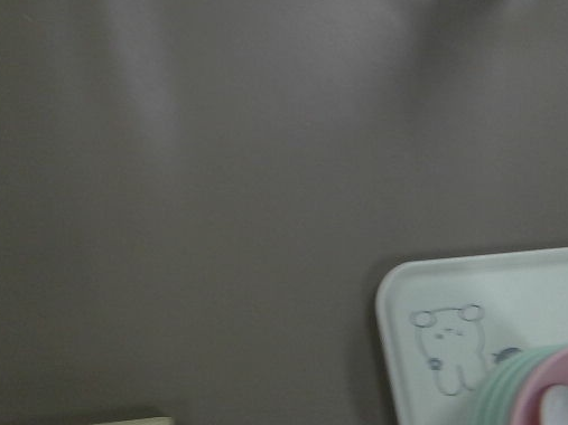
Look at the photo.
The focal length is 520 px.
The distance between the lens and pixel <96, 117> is 42.0 centimetres.
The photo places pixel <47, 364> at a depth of 34.2 centimetres.
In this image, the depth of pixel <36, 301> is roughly 35.7 centimetres.
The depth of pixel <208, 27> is 45.8 centimetres.
